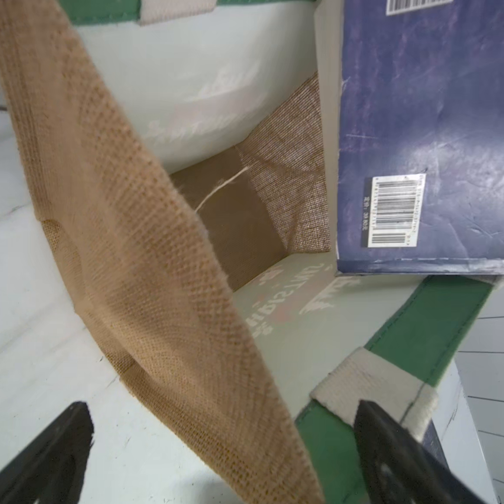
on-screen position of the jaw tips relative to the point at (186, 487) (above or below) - Above.
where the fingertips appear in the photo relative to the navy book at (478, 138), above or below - Below.
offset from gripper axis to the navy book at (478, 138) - 0.114 m to the right / 0.071 m up.
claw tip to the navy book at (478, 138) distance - 0.153 m.
